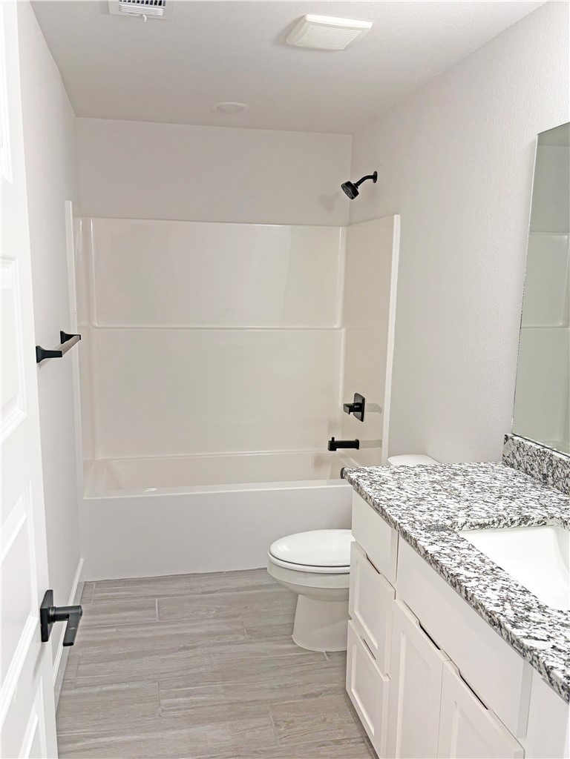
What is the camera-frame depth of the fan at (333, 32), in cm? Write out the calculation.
Opposite edges: (284, 42), (372, 25)
Physical size across the view ≈ 31.8 cm
Size in pixels = √((372 - 284)² + (42 - 25)²) = 90 px
Focal length ≈ 570 px
Depth = focal length · physical size / size in pixels = 570 · 31.8 / 90 = 201.4 cm
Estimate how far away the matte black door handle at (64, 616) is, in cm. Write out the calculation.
Opposite edges: (48, 589), (48, 641)
Physical size across the view ≈ 9.0 cm
Size in pixels = 641 - 589 = 52 px
Depth = focal length · physical size / size in pixels = 570 · 9.0 / 52 = 98.7 cm
